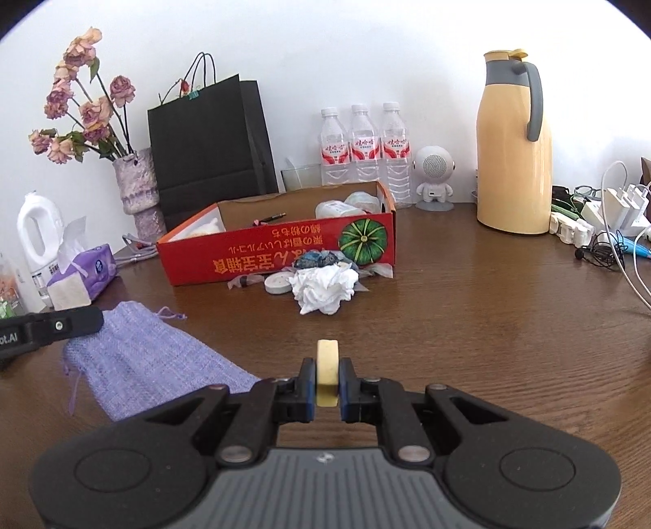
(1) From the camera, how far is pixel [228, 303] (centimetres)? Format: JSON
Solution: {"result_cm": 34.4}
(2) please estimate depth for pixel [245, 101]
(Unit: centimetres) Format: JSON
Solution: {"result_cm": 47.8}
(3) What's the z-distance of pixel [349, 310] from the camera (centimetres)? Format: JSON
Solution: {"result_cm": 29.9}
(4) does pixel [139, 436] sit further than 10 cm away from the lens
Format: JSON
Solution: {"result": false}
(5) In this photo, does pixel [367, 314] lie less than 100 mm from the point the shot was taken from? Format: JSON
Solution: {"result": false}
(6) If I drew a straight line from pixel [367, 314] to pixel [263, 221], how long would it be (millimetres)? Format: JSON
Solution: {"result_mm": 350}
